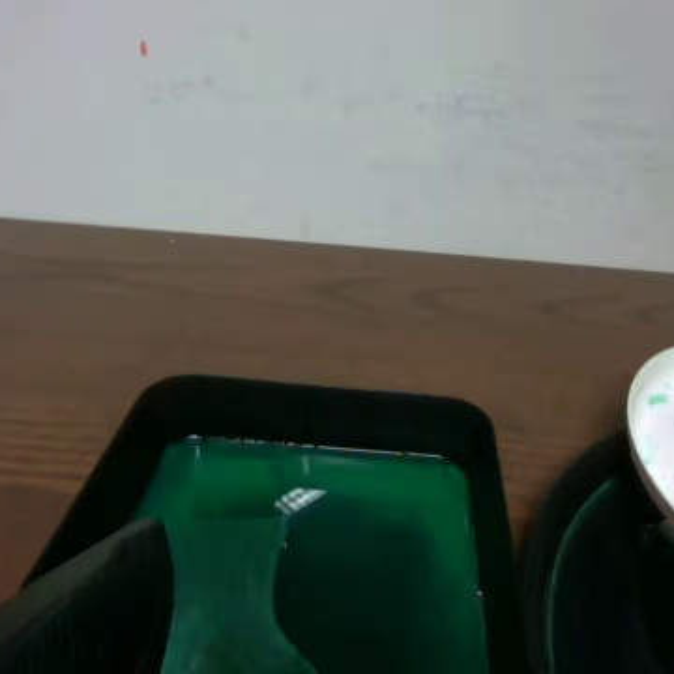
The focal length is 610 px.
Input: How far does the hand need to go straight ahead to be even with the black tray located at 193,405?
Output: approx. 20.9 centimetres
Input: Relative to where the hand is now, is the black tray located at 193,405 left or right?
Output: left
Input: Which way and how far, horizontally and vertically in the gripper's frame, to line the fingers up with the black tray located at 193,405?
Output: left by 11.6 centimetres, down by 10.6 centimetres
